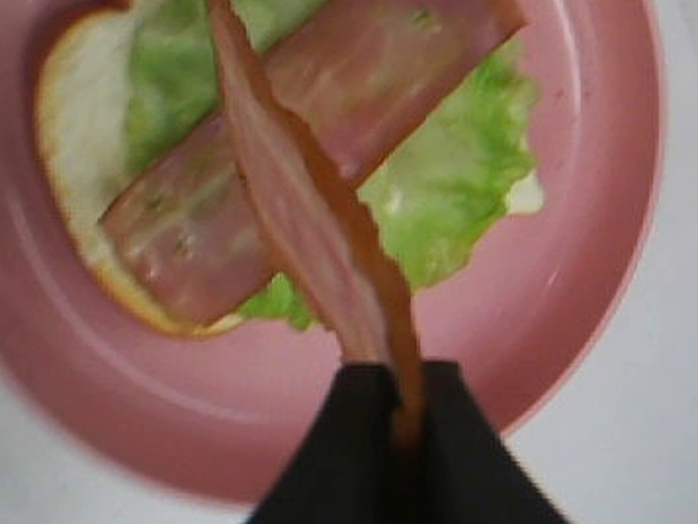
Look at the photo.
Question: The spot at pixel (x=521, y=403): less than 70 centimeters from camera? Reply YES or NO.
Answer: YES.

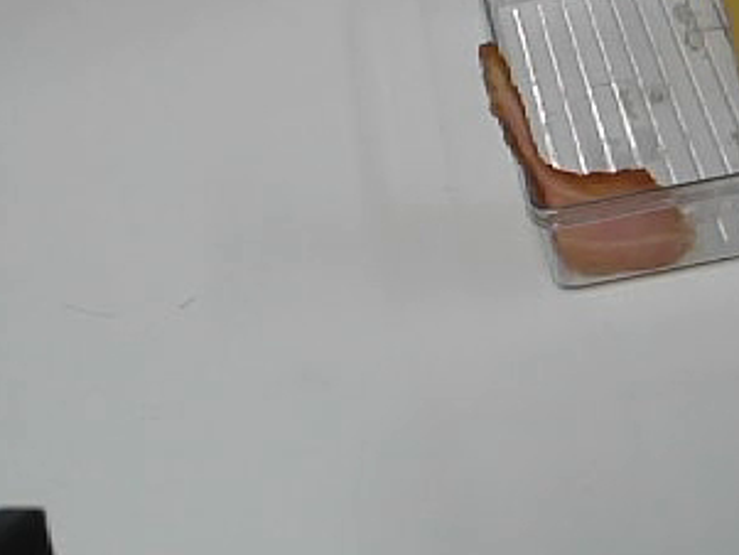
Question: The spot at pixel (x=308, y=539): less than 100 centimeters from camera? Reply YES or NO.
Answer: YES.

